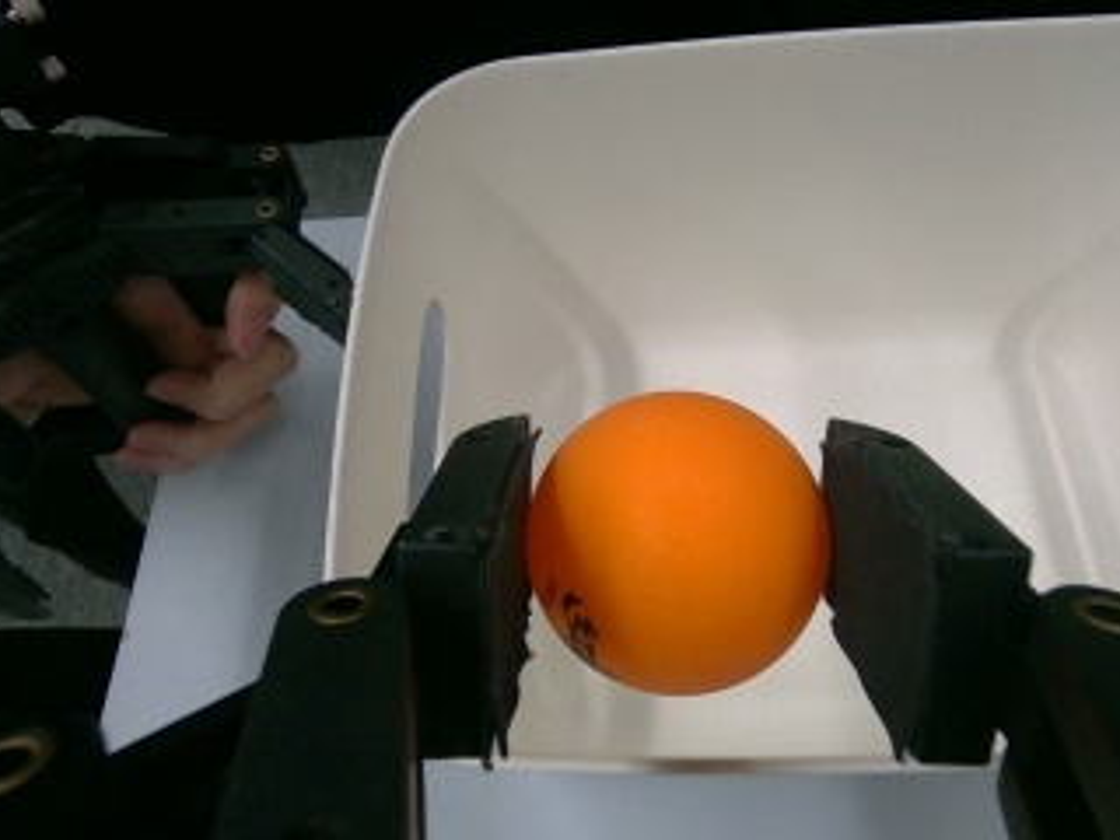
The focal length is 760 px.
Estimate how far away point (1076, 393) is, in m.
0.308
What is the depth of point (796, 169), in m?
0.253
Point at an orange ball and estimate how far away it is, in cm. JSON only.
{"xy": [677, 551], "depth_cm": 7.8}
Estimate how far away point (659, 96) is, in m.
0.223
